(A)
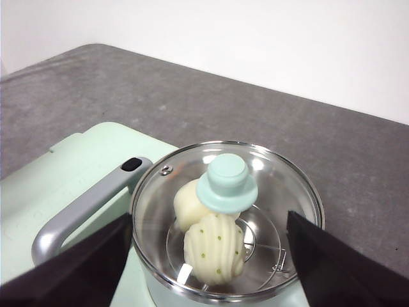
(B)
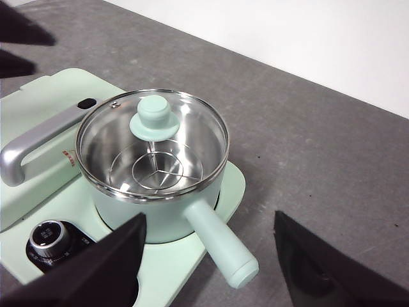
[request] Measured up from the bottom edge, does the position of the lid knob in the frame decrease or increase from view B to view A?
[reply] Decrease
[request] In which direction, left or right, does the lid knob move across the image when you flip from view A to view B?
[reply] Left
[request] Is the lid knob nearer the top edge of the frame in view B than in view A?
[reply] Yes
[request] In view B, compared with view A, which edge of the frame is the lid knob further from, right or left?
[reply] Right
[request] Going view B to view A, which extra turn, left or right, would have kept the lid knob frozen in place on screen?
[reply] Right
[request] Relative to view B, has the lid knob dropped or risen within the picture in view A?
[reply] Dropped
